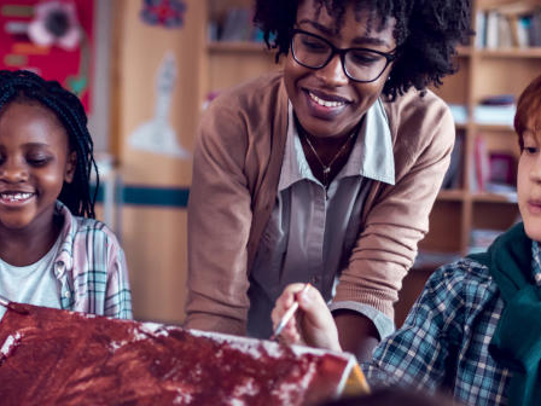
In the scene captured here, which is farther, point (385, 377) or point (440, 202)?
point (440, 202)

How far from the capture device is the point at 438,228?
5809 mm

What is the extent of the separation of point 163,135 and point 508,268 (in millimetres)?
4543

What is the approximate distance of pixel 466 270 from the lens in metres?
1.61

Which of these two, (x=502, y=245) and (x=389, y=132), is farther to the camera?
(x=389, y=132)

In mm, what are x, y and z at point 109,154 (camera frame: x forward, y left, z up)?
(6001, 989, 302)

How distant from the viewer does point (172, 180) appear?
19.6 feet

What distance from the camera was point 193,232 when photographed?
1.88 meters

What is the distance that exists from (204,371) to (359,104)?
730mm

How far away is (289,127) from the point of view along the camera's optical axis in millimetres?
1890

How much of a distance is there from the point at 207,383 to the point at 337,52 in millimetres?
734

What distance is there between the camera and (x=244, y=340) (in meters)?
1.16

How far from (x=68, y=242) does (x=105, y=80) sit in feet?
14.3

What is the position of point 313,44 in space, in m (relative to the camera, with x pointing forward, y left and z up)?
(1.70, -0.07, 0.27)

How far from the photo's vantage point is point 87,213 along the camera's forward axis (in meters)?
1.90

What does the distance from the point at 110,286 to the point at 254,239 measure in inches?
12.4

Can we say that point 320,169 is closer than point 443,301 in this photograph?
No

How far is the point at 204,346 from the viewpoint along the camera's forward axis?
3.88 ft

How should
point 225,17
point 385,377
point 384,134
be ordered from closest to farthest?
point 385,377 → point 384,134 → point 225,17

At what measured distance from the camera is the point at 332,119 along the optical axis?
5.76 ft

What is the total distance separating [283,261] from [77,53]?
4265mm

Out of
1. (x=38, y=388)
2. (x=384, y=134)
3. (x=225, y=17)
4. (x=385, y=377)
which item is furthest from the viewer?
(x=225, y=17)

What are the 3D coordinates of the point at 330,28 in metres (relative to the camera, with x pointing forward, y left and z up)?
(1.69, -0.10, 0.29)
